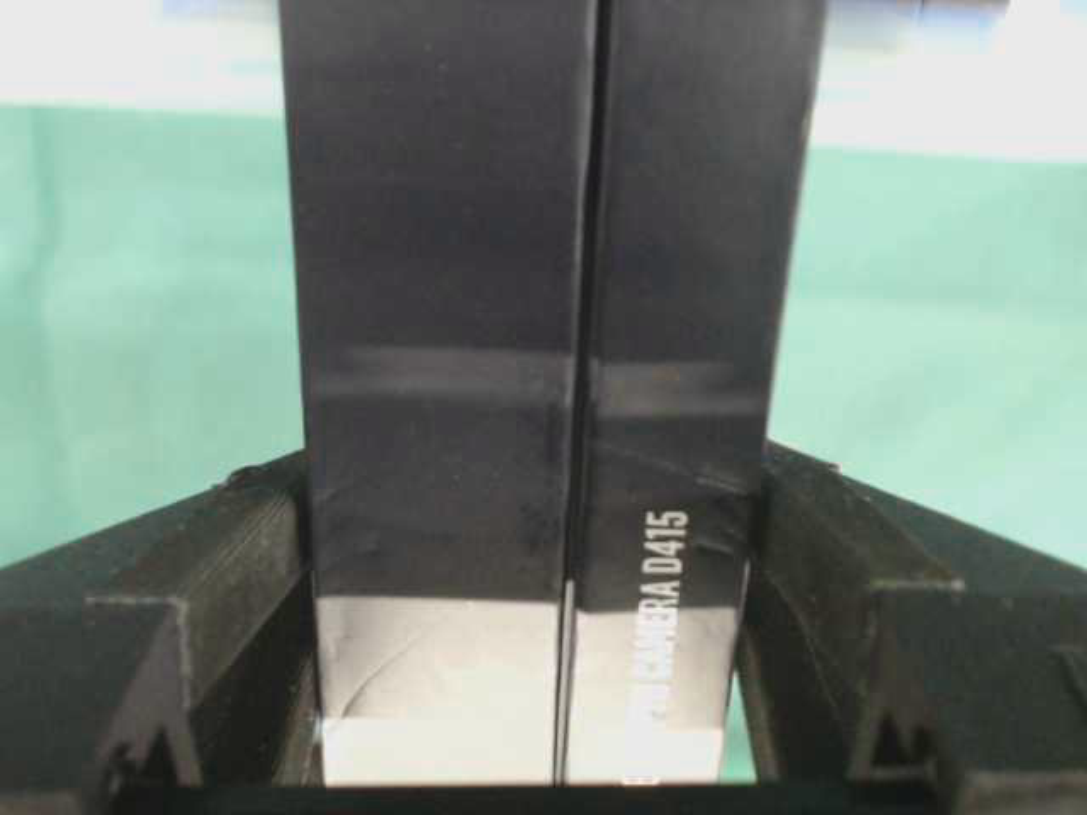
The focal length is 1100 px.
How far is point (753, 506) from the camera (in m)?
0.123
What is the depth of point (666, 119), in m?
0.106
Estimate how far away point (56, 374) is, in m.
0.445
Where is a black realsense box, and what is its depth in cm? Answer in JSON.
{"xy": [439, 118], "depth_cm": 10.6}
